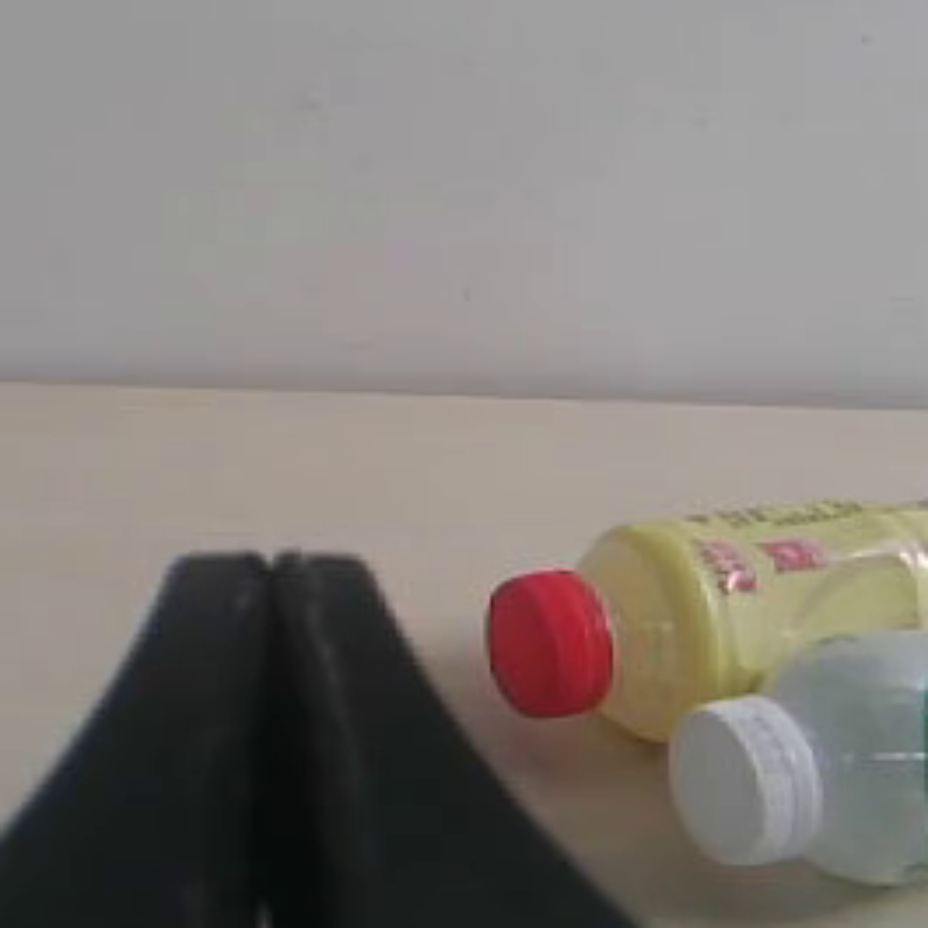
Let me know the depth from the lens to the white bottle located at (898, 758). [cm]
I'd estimate 43.6 centimetres.

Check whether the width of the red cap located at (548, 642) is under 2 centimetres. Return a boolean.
False

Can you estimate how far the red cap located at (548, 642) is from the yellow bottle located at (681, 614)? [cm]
3.8 centimetres

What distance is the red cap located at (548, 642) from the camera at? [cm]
Depth: 49.1 centimetres.

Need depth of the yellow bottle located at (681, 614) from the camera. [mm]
I'd estimate 488 millimetres.

